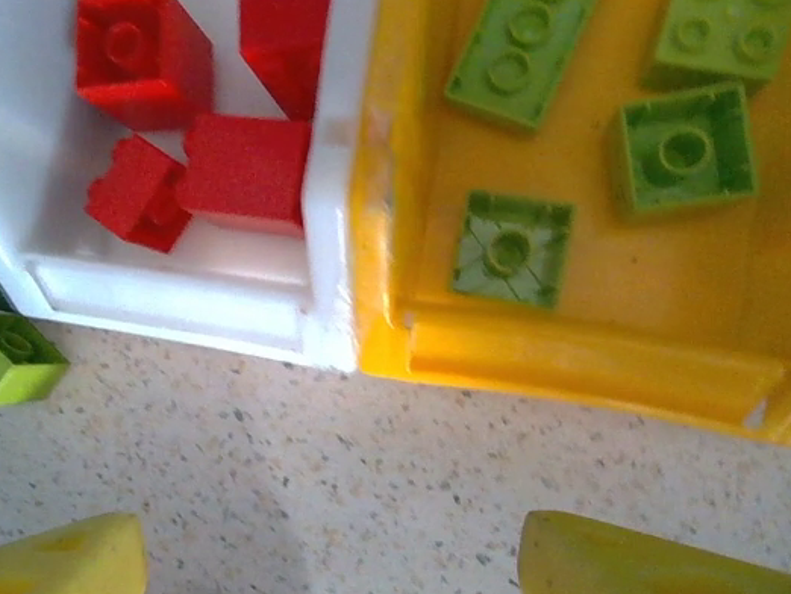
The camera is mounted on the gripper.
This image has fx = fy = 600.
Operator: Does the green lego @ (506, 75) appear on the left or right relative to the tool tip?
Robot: Right.
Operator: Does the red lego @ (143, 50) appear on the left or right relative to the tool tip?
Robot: Left.
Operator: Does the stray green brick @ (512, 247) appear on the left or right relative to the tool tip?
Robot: Right.
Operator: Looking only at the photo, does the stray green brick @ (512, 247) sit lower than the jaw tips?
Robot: Nope.
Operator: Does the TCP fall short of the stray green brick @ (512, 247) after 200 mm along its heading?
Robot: Nope.
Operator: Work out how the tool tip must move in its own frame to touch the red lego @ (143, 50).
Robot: Left by 59 mm, then up by 67 mm, then forward by 138 mm.
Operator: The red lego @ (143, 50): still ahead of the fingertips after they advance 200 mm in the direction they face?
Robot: Nope.
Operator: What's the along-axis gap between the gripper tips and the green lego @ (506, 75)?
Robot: About 137 mm.
